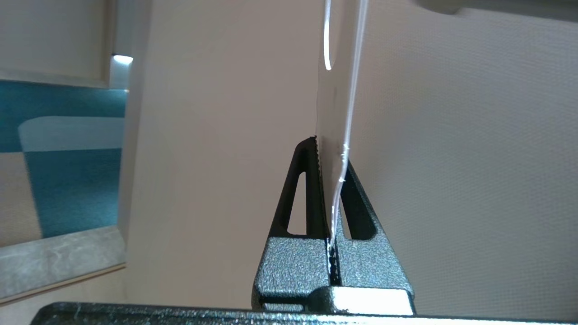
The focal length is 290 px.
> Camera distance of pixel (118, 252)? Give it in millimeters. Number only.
1105
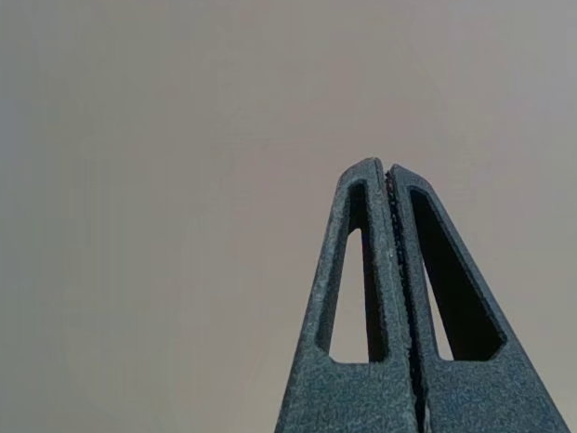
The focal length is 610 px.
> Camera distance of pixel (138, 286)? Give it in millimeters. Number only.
743
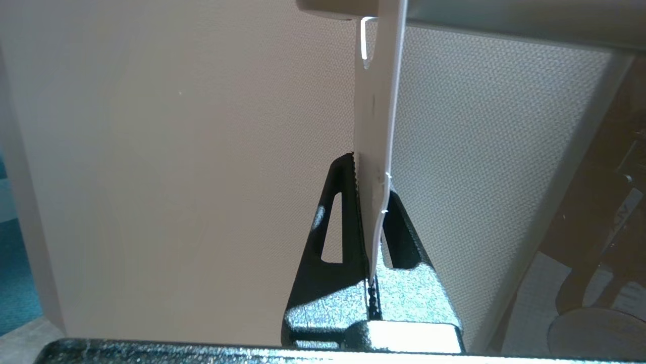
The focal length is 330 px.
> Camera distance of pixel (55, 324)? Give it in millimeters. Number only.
993
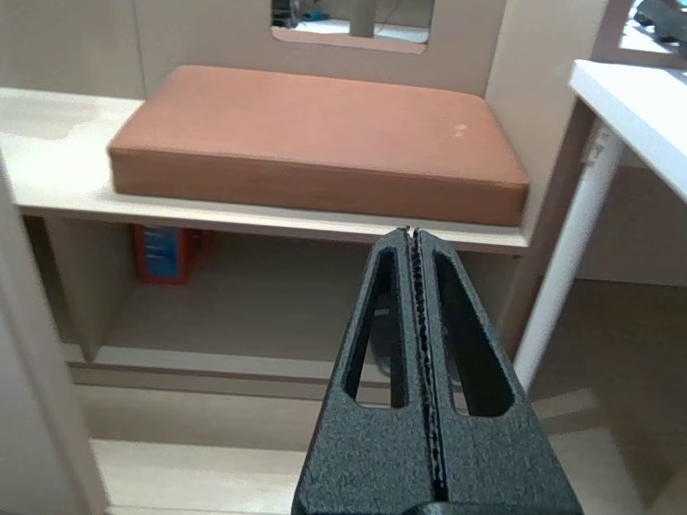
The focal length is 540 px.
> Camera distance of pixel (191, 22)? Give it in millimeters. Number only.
1192
